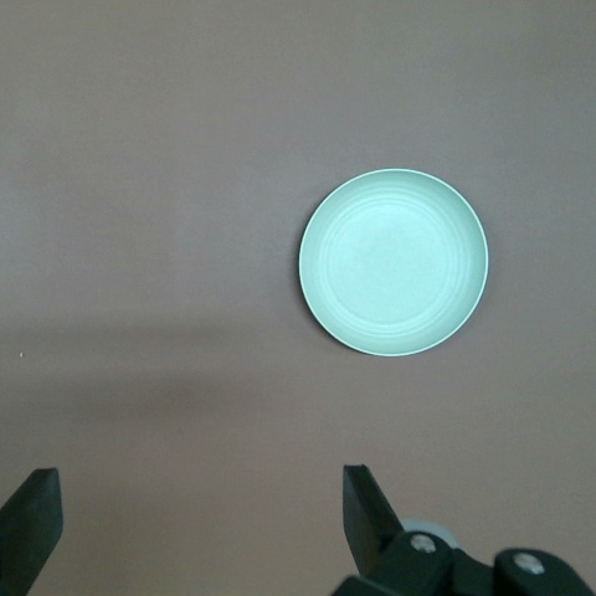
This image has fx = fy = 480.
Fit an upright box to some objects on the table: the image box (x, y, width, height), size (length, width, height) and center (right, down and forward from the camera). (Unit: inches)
mint green plate: [299, 169, 189, 187]; [8.7, 8.6, 0.7]; [4.5, -1.7, 24.1] in

